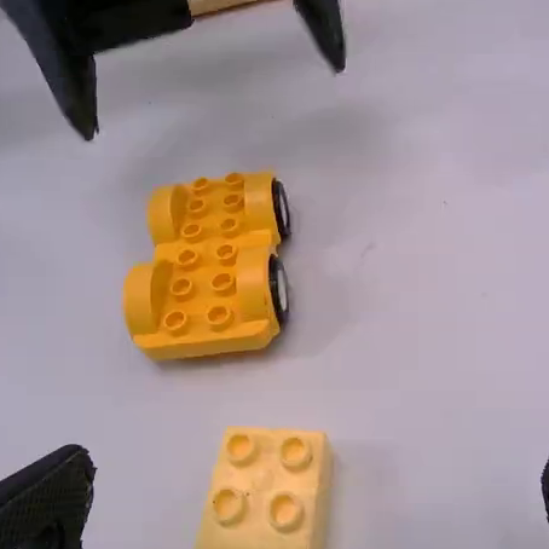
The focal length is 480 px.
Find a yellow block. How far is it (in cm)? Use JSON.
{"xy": [283, 478], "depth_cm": 13.7}
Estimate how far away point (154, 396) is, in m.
0.186
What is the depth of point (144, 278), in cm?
18.0
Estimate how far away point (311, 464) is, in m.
0.139
